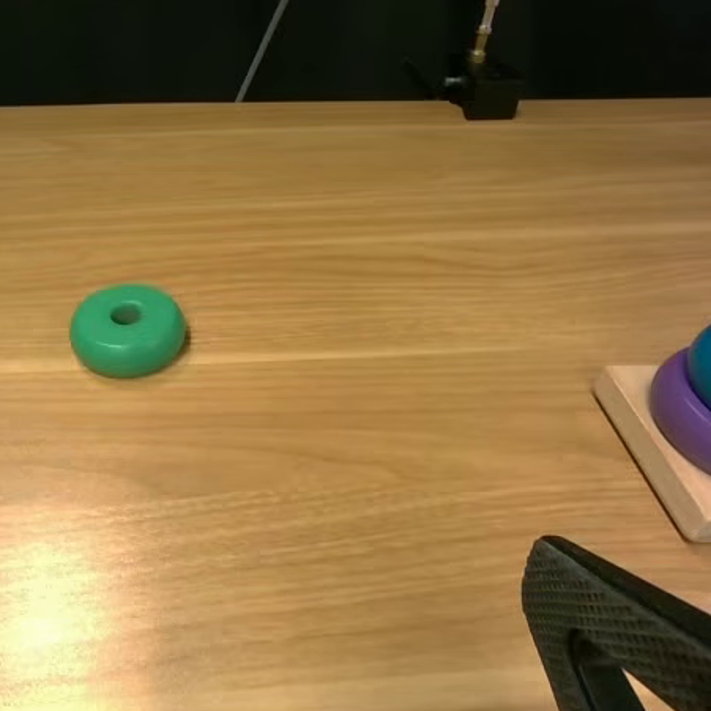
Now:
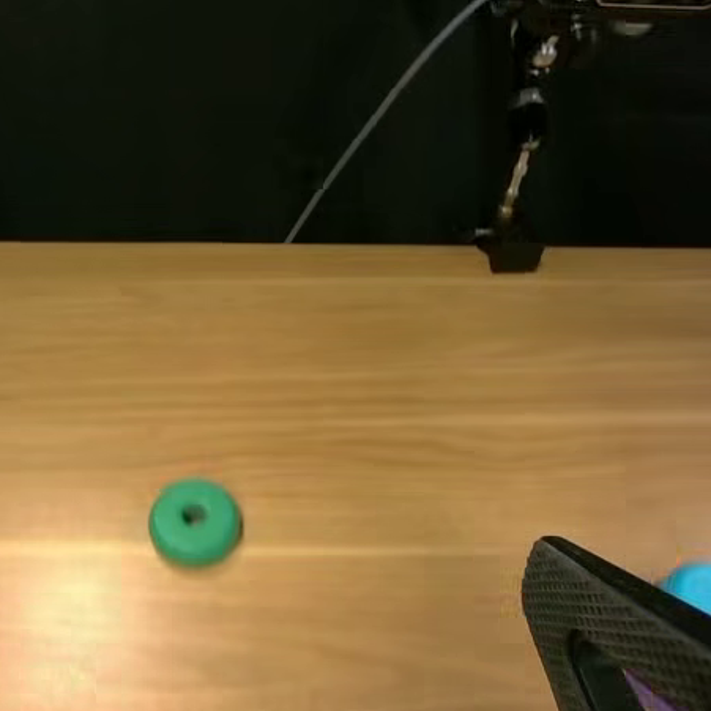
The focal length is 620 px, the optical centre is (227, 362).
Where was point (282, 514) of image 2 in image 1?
[239, 325]
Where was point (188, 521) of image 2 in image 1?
[119, 322]
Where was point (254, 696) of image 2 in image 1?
[208, 503]
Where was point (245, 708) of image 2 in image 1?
[195, 517]
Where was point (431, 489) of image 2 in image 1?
[415, 296]
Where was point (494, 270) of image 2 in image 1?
[468, 118]
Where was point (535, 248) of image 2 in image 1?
[512, 91]
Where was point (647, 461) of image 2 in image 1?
[659, 264]
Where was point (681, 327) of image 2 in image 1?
[677, 155]
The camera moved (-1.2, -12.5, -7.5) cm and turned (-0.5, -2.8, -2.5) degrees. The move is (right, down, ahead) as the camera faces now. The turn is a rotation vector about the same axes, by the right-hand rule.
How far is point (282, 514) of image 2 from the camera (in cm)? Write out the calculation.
Same point in image 1: (239, 325)
Lens distortion: small
Without the rotation = (239, 325) rotated by (0.5, 2.8, 2.5) degrees = (271, 321)
Shift in y = 321 − 514 = -193 px
Pixels from centre = 321 − 362 = -41 px
Depth = (focal length × move down − pixels from centre × move ahead) ÷ shift = (620 × (-12.5) − (-41) × (-7.5)) ÷ (-193) = (-7750 − 307.5) ÷ (-193) = -8057.5 ÷ (-193) = 41.7 cm
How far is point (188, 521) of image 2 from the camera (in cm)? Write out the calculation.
Same point in image 1: (119, 322)
Lens distortion: small
Without the rotation = (119, 322) rotated by (0.5, 2.8, 2.5) degrees = (152, 313)
Shift in y = 313 − 521 = -208 px
Pixels from centre = 313 − 362 = -49 px
Depth = (focal length × move down − pixels from centre × move ahead) ÷ shift = (620 × (-12.5) − (-49) × (-7.5)) ÷ (-208) = (-7750 − 367.5) ÷ (-208) = -8117.5 ÷ (-208) = 39.0 cm
